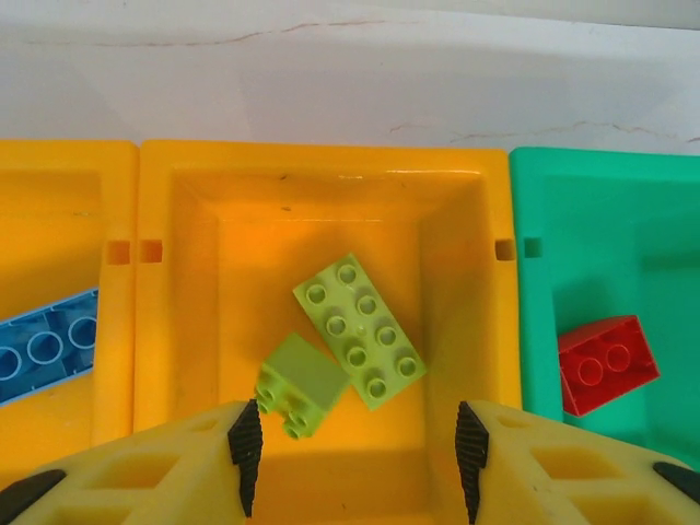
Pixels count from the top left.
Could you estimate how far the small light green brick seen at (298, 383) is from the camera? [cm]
It's 16.9 centimetres away.
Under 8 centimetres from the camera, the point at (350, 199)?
No.
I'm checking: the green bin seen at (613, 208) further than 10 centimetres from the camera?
Yes.
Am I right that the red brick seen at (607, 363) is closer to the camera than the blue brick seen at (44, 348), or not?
No.
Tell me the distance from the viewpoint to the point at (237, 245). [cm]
Roughly 20.3 centimetres from the viewpoint.
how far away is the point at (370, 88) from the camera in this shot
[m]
I'd estimate 0.224 metres.
